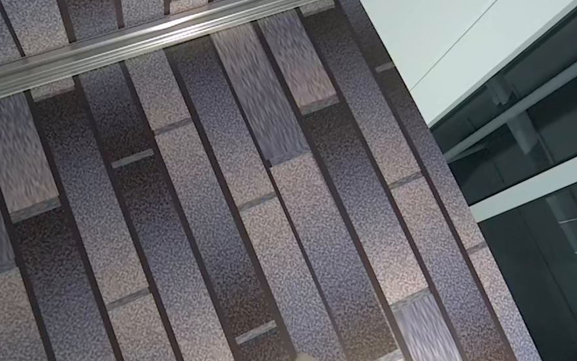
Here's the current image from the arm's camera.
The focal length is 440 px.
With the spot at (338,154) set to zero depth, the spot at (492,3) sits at 119.0 cm.
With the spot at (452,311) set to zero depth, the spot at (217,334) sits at -11.6 cm.
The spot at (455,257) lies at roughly 81.0 cm from the camera.
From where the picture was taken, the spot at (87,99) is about 73.2 cm away.
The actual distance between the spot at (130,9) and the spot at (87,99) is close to 15.5 cm.
